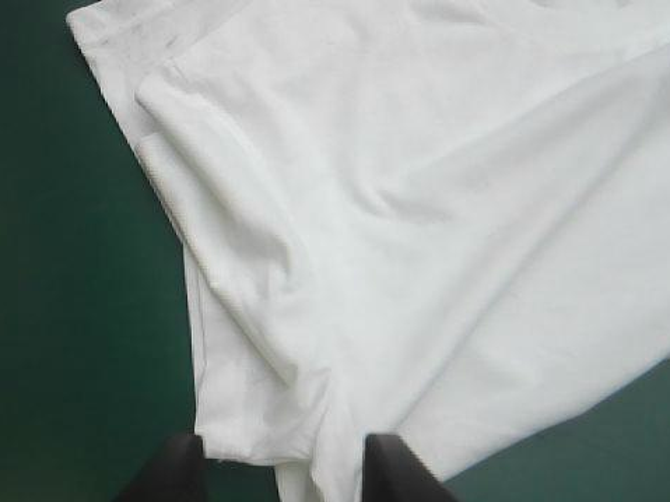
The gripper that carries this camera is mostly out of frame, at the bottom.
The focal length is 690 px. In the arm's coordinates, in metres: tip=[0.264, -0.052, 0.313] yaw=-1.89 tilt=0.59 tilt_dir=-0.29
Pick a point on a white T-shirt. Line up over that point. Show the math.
White T-shirt: at (449, 210)
Where the gripper would land: (296, 468)
Error right in the image ≈ 0.086 m
Error up in the image ≈ 0.129 m
Image right, in the arm's axes = (cos(yaw), sin(yaw)) = (cos(-1.89), sin(-1.89)) = (-0.314, -0.949)
Image up, in the arm's axes = (-sin(yaw), cos(yaw)) = (0.949, -0.314)
Move = error right × image right + error up × image up = 0.086 × (-0.314, -0.949) + 0.129 × (0.949, -0.314) = (0.095, -0.122) m
Target = tip + move = (0.264, -0.052) + (0.095, -0.122) = (0.359, -0.174) m
Length of the move = √(0.095² + (-0.122)²) = 0.155 m
Lined up already (within 0.02 m)? 0.155 ≥ 0.02, so no
